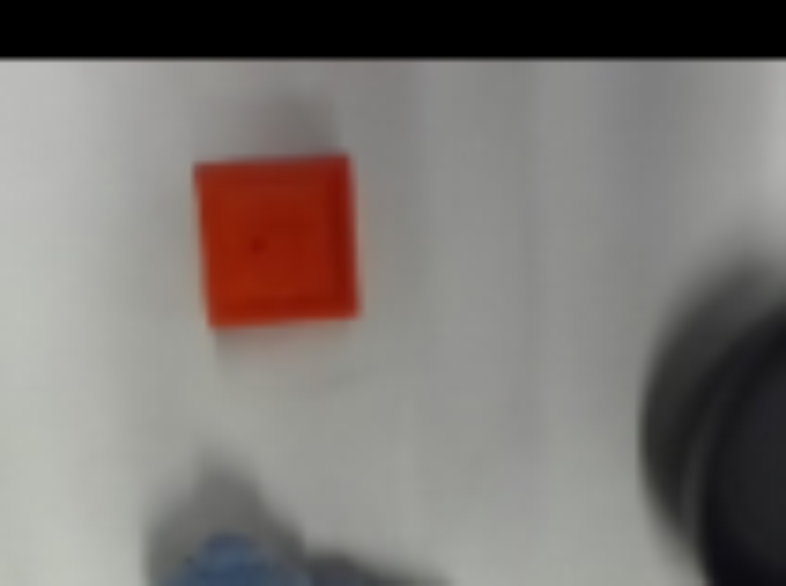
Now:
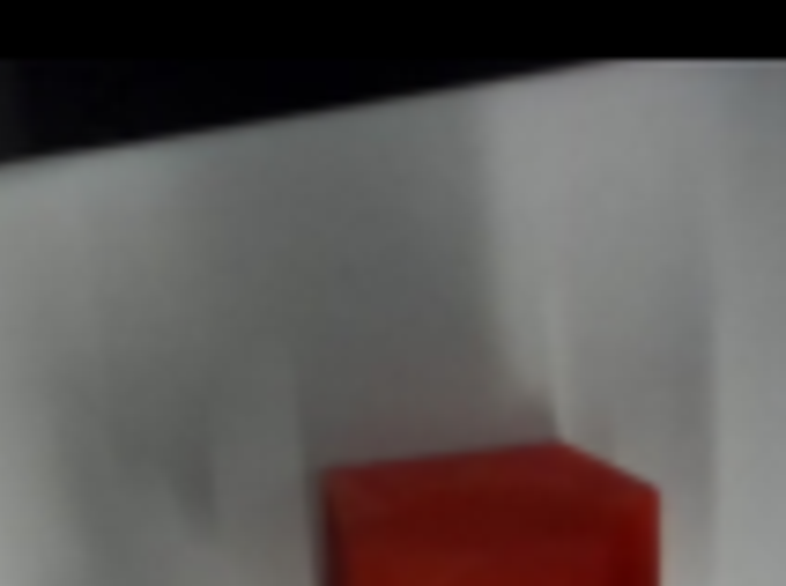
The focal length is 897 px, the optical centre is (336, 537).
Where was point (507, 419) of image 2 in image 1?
[316, 151]
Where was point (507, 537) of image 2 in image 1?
[285, 180]
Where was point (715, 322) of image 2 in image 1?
[431, 99]
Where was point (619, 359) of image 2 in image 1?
[378, 119]
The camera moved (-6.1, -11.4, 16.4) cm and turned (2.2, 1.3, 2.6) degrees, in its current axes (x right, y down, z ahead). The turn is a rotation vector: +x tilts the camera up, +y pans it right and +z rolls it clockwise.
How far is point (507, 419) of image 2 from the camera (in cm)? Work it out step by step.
Same point in image 1: (316, 151)
Lens distortion: small
With the camera's turn undone = (316, 151) rotated by (-2.2, -1.3, -2.6) degrees = (280, 193)
Parallax in x = 280 − 507 = -227 px
Pixels from centre = 280 − 336 = -56 px
Depth = (focal length × move right − pixels from centre × move ahead) / parallax = (897 × (-6.1) − (-56) × 16.4) / (-227) = (-5471.7 − (-918.4)) / (-227) = -4553.3 / (-227) = 20.1 cm
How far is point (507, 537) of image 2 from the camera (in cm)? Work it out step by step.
Same point in image 1: (285, 180)
Lens distortion: small
With the camera's turn undone = (285, 180) rotated by (-2.2, -1.3, -2.6) degrees = (250, 222)
Parallax in y = 222 − 537 = -315 px
Pixels from centre = 222 − 537 = -315 px
Depth = (focal length × move down − pixels from centre × move ahead) / parallax = (897 × (-11.4) − (-315) × 16.4) / (-315) = (-10225.8 − (-5166)) / (-315) = -5059.8 / (-315) = 16.1 cm
